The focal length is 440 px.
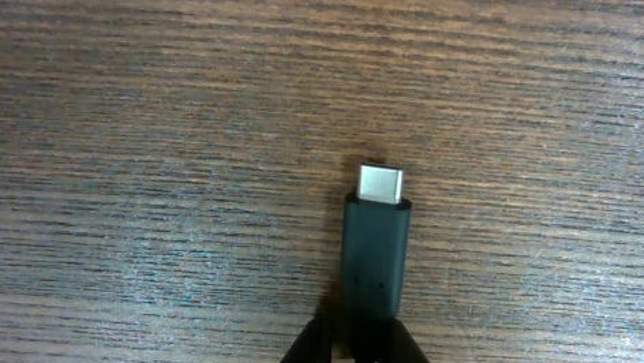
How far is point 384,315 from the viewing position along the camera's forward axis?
0.291ft

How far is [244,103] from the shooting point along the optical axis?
0.265 ft

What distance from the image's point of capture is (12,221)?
0.094m

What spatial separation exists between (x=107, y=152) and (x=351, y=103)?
4.7cm

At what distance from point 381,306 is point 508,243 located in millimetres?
28

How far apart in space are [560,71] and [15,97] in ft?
0.320

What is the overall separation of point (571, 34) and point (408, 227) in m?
0.044

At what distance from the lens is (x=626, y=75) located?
7.2cm

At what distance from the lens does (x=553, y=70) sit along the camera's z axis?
7.3 cm

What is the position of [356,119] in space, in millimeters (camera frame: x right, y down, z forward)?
(6, -11, 79)

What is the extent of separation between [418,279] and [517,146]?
33 mm

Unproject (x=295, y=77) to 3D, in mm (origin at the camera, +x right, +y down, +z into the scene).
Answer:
(-4, -18, 78)

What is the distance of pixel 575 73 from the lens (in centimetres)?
7.3

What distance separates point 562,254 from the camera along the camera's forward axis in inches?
3.31

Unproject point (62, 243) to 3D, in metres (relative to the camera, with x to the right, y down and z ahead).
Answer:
(-0.053, 0.013, 0.094)

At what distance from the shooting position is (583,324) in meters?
0.089

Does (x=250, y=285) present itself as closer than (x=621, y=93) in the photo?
No

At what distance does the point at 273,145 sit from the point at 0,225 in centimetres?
5.9

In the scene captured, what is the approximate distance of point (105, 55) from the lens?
0.080 metres
